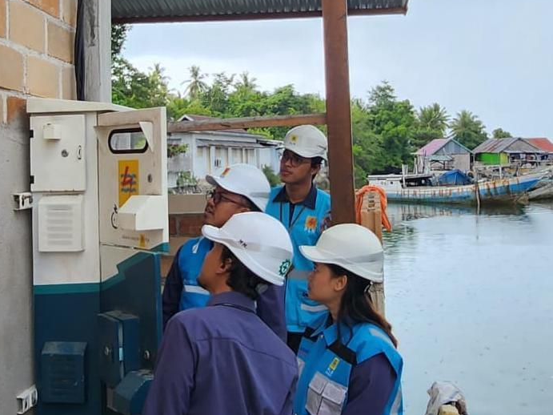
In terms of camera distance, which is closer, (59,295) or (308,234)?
(59,295)

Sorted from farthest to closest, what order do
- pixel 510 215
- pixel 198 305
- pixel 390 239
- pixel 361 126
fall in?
pixel 361 126, pixel 510 215, pixel 390 239, pixel 198 305

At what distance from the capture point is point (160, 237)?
7.59ft

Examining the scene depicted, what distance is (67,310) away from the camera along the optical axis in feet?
8.37

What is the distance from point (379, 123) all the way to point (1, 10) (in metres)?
58.9

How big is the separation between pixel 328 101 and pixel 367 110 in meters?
61.2

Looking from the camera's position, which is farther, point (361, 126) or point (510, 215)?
point (361, 126)

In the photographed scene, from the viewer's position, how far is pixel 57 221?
2506 millimetres

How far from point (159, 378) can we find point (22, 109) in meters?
1.20

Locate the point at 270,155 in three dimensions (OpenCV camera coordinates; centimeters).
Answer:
(-30, -246, 3244)

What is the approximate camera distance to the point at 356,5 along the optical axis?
538 centimetres

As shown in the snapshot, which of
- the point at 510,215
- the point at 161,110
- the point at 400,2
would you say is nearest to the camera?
the point at 161,110

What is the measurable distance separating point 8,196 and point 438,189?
4521 centimetres

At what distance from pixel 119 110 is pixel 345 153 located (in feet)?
3.86

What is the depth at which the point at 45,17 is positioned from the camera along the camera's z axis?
262cm

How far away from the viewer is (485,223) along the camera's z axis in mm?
31318

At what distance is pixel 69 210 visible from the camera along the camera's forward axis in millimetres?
2509

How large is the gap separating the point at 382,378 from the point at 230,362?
2.30 ft

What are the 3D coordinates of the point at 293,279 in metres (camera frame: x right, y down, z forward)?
(0.09, 0.37, 3.47)

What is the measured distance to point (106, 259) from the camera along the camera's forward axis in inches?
99.7

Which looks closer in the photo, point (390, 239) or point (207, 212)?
point (207, 212)

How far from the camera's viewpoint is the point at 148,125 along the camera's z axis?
2.29 metres

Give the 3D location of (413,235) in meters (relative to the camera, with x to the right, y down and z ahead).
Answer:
(5.38, 1.12, 26.42)
